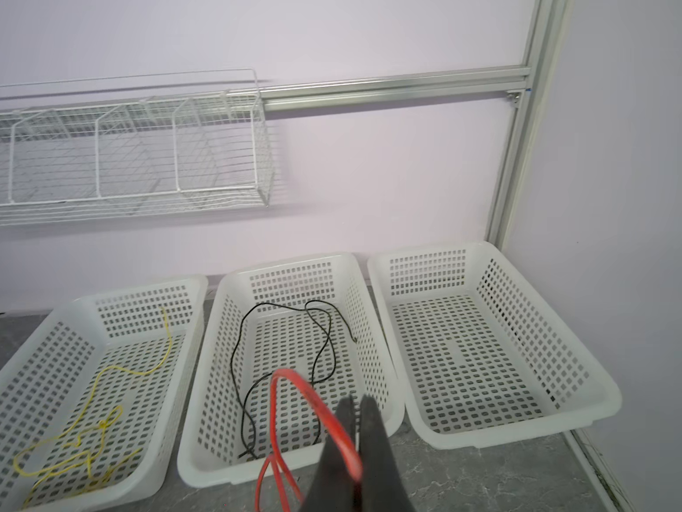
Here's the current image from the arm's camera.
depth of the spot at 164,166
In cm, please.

56.0

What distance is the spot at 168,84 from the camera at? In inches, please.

18.8

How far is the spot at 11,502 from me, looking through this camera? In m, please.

0.412

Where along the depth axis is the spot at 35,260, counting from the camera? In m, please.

0.671

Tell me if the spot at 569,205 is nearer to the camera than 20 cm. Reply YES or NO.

NO

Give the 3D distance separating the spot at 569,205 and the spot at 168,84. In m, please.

0.660

